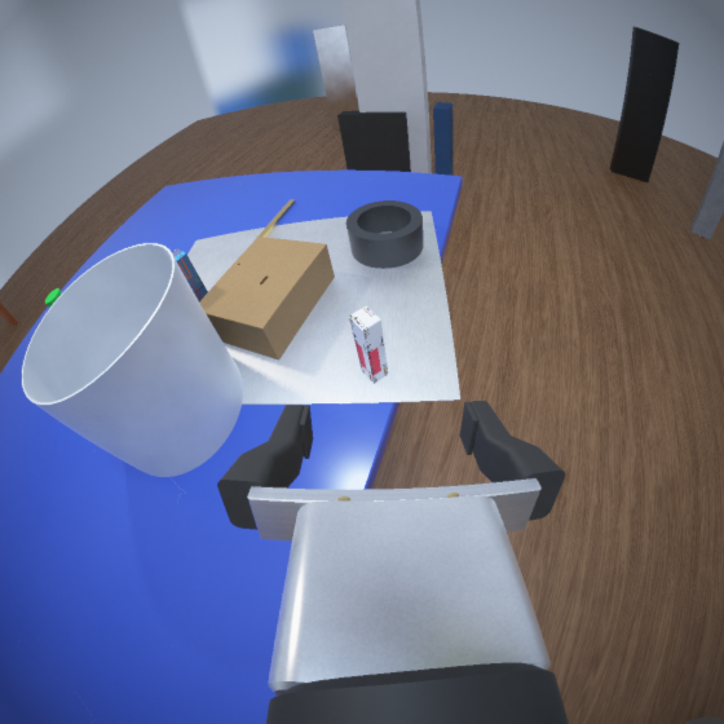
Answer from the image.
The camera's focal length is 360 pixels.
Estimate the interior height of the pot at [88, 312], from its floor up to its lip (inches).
~6.4 inches.
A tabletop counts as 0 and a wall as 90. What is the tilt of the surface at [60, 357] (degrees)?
~89°.
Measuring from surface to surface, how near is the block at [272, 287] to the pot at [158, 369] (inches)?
~0.4 inches.
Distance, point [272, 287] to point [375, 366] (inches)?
~6.1 inches.
